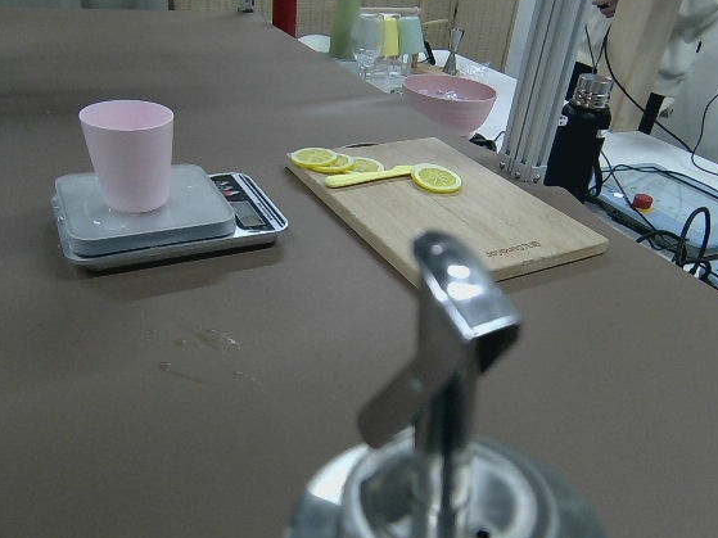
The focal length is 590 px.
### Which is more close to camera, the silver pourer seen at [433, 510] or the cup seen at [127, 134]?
The silver pourer is nearer.

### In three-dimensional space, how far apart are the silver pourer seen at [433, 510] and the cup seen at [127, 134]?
Looks like 43.9 cm.

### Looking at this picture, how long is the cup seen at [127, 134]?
Maybe 10.3 cm.

